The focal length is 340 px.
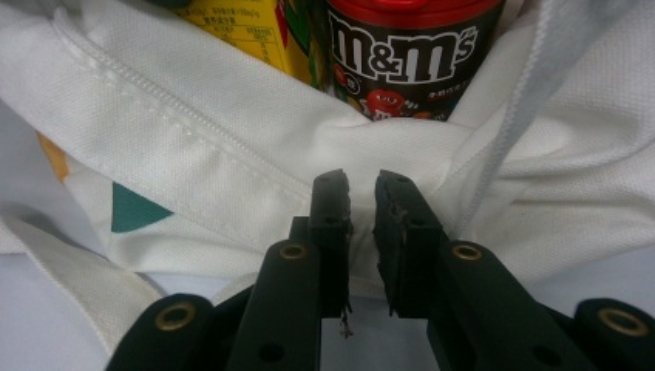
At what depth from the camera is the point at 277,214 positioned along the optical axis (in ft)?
0.355

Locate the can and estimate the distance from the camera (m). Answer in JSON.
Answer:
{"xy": [402, 53], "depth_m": 0.109}

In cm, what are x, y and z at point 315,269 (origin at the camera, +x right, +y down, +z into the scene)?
(-0.2, 1.6, 6.4)

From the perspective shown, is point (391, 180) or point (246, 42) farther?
point (246, 42)

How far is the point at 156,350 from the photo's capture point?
0.050 m

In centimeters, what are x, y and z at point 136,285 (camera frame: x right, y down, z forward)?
(-7.0, 3.7, 12.2)

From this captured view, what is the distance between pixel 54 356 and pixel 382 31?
0.512 feet

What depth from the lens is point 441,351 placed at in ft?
0.224

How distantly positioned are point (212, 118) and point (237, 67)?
0.71 inches

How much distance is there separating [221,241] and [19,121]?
0.557ft

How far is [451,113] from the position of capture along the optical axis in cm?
12.7

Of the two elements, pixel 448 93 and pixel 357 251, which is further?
pixel 448 93

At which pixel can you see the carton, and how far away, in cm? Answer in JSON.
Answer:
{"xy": [247, 30], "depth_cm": 10.8}

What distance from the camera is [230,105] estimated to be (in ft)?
0.357

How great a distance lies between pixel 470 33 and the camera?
0.344ft

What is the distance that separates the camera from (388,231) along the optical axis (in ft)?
0.267

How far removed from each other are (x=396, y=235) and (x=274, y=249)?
1.07 inches

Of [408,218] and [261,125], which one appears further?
[261,125]

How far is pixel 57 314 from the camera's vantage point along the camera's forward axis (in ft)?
0.408
